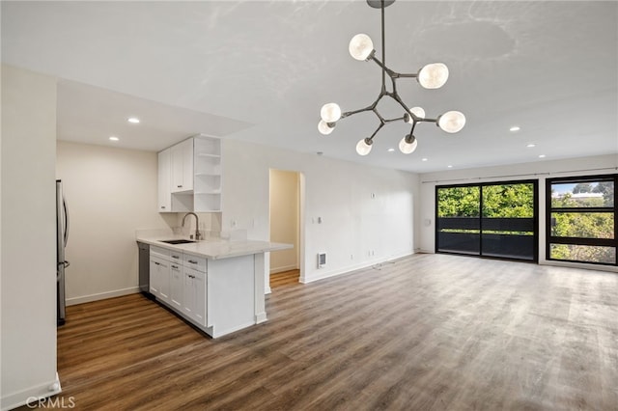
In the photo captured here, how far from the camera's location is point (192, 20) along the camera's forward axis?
64.2 inches

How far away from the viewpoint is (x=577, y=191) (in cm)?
655

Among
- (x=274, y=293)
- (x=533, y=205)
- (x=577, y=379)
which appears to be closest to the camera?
(x=577, y=379)

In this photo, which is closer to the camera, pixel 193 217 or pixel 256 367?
pixel 256 367

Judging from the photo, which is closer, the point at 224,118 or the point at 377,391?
the point at 377,391

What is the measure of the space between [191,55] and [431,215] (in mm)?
8337

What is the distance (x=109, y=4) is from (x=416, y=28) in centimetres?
172

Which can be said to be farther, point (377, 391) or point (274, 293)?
point (274, 293)

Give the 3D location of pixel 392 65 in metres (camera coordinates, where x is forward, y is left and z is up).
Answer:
(2.16, -0.64, 1.07)

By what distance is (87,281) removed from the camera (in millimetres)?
4359

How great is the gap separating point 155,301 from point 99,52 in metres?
3.60

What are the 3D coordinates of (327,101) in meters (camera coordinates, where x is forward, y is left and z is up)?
(2.87, -0.19, 1.05)

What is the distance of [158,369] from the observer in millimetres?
2494

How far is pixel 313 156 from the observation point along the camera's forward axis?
5.66 meters

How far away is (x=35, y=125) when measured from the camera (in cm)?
213

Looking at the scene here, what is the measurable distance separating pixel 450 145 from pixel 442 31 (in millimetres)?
3638

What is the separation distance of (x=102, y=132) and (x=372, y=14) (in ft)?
12.3

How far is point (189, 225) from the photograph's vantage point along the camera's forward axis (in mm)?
4945

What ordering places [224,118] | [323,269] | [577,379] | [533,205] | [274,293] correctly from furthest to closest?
[533,205]
[323,269]
[274,293]
[224,118]
[577,379]

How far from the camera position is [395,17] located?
1.62 metres

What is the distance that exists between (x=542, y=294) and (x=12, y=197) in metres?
6.61

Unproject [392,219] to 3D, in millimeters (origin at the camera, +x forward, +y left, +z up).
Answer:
(7840, -2308, -387)

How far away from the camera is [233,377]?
238 centimetres
